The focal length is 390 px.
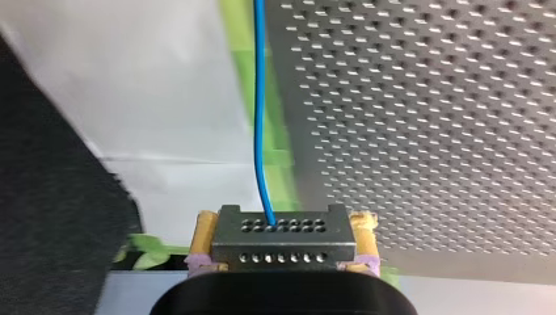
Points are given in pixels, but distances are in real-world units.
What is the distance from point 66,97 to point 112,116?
63mm

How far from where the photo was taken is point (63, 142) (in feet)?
1.86

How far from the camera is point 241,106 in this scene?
0.44 metres

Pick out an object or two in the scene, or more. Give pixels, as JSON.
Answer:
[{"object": "blue cable", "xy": [260, 99]}]

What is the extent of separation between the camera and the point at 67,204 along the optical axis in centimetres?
57.4

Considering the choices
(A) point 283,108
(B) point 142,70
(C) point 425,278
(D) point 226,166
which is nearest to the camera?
(A) point 283,108

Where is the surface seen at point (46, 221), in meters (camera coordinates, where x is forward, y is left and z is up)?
(0.542, 0.319, -0.072)

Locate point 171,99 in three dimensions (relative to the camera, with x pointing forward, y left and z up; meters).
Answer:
(0.466, 0.128, 0.082)

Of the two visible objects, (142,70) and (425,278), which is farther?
(425,278)

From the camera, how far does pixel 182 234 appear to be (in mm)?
666

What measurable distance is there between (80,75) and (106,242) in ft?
0.89

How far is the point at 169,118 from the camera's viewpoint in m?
0.49

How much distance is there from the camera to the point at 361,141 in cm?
42.3

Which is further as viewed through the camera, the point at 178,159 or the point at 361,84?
the point at 178,159

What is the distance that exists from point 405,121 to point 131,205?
473 mm

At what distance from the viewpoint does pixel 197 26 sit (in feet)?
1.26

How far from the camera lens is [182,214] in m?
0.63

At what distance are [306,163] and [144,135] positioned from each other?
0.741 feet
